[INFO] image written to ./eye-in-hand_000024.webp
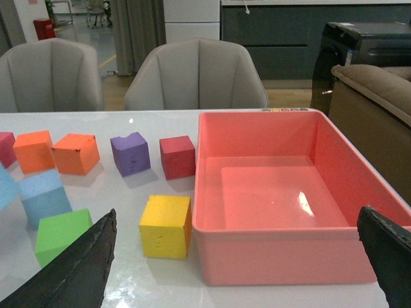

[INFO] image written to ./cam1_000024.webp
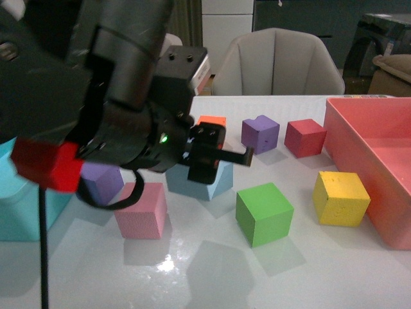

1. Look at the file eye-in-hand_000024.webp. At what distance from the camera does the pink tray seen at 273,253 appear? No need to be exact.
The pink tray seen at 273,253 is at a depth of 33 centimeters.
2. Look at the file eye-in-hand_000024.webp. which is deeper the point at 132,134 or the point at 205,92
Comparing the point at 132,134 with the point at 205,92, the object at greater depth is the point at 205,92.
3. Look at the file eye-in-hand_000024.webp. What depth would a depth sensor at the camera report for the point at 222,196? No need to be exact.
The picture puts the point at 222,196 at a depth of 52 centimeters.
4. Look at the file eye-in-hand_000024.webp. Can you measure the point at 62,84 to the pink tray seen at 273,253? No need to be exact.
Measured in 3D, the distance from the point at 62,84 to the pink tray seen at 273,253 is 102 centimeters.
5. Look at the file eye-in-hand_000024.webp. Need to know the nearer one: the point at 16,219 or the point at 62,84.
When the point at 16,219 and the point at 62,84 are compared by distance to the camera, the closer is the point at 16,219.
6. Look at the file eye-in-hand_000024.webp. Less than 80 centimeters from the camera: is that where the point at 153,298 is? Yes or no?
Yes.
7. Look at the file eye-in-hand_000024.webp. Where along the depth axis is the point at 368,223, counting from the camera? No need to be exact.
Along the camera's viewing axis, the point at 368,223 is 9 centimeters out.
